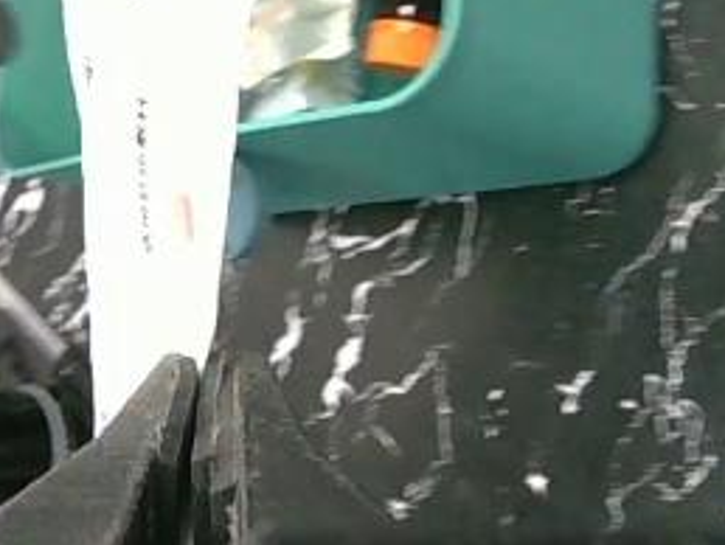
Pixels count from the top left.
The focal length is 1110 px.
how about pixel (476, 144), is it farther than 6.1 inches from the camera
Yep.
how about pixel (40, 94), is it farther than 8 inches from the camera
Yep.
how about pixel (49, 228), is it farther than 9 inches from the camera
Yep.
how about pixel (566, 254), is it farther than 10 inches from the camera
Yep.
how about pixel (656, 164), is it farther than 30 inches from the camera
Nope.
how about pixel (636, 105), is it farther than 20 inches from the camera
Nope.
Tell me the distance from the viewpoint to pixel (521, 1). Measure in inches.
11.8
